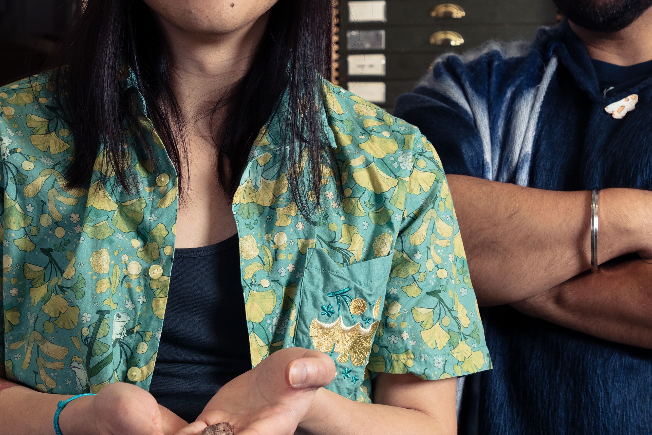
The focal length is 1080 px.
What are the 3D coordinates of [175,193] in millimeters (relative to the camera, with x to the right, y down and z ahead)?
(-151, -24, 1078)

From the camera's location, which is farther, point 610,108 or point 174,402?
point 610,108

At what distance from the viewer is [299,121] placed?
1.13m

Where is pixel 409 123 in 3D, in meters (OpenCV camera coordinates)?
(0.10, -0.11, 1.27)

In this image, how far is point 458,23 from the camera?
13.7ft

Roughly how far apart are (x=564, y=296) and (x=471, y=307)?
244mm

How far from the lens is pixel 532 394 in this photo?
4.64ft

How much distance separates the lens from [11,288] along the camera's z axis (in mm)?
1043

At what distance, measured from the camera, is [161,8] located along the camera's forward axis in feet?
3.53

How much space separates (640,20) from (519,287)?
1.43 ft

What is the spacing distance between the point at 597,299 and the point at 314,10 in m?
0.50

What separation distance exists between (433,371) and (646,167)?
0.48m

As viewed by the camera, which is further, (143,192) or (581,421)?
(581,421)

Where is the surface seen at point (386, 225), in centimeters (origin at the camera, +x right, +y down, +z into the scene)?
(6, 1, 111)

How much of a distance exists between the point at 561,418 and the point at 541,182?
12.2 inches

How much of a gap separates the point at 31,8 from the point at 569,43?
300 inches

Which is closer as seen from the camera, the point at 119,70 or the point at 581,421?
the point at 119,70

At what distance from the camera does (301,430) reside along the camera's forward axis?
97 centimetres

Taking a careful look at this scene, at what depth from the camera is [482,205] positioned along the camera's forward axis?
4.43 feet

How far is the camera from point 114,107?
1.09m

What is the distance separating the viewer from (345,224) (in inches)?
43.2
